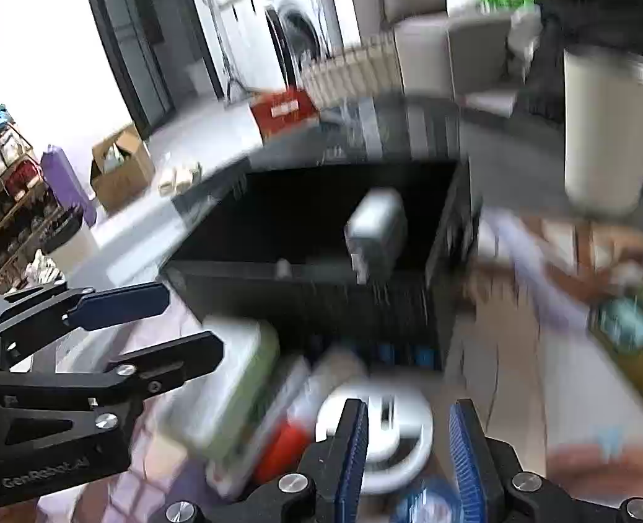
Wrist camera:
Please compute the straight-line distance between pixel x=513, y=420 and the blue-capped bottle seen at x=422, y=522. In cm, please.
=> around 7.5 cm
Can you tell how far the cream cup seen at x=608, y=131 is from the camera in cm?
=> around 21.1 cm
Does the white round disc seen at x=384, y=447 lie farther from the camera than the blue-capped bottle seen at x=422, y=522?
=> yes
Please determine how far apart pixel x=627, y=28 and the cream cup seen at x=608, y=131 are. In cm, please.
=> around 69.4 cm
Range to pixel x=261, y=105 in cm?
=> around 144.5 cm
